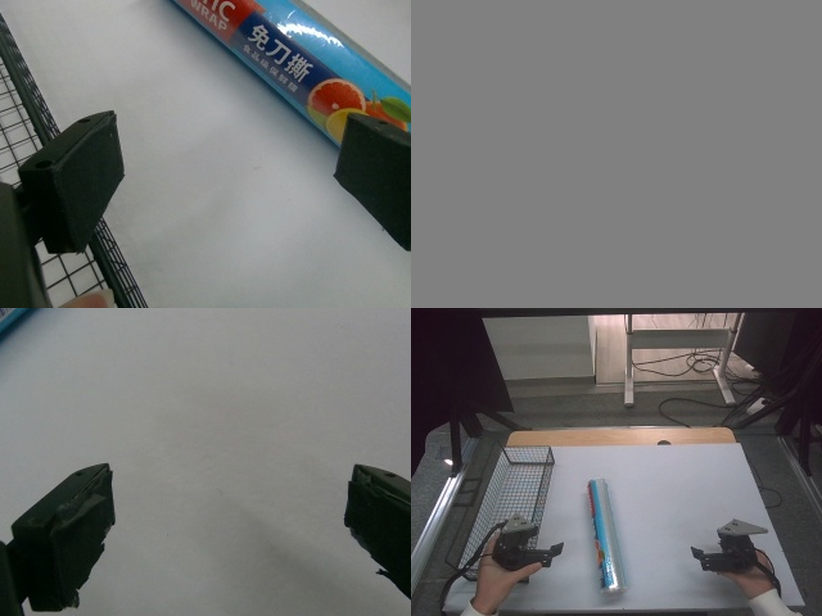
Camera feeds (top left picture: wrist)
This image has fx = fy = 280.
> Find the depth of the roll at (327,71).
17.9 centimeters.
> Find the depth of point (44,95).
19.4 centimeters.
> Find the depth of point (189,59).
22.8 centimeters.
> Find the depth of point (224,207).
18.0 centimeters.
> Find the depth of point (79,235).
7.5 centimeters.
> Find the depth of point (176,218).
17.2 centimeters.
